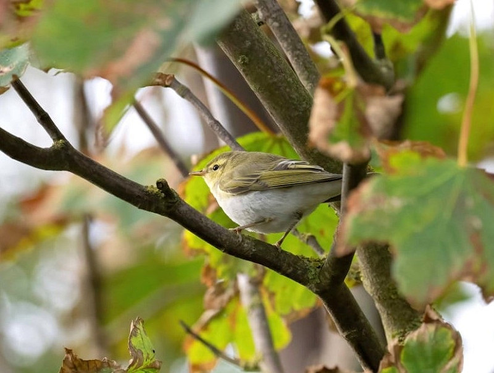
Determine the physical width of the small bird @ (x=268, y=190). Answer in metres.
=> 0.053
